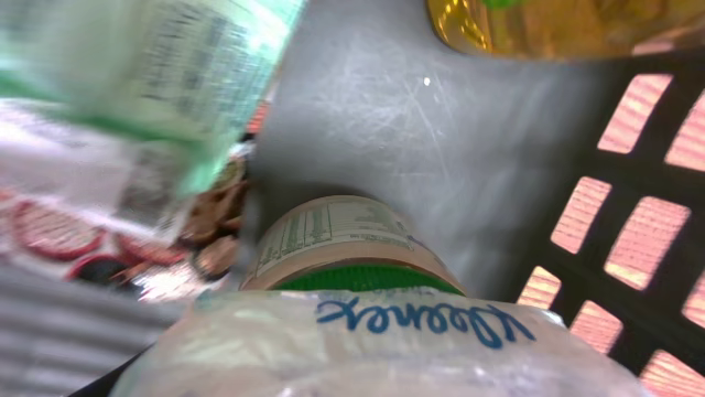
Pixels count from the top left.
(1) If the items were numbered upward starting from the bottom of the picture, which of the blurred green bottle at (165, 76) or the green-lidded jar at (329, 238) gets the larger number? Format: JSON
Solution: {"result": "the blurred green bottle"}
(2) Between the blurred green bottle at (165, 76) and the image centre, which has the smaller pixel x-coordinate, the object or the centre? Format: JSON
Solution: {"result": "the object"}
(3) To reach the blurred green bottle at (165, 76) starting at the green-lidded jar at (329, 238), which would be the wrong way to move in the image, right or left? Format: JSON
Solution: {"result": "right"}
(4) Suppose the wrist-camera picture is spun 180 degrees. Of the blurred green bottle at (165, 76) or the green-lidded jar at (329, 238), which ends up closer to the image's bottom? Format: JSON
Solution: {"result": "the blurred green bottle"}
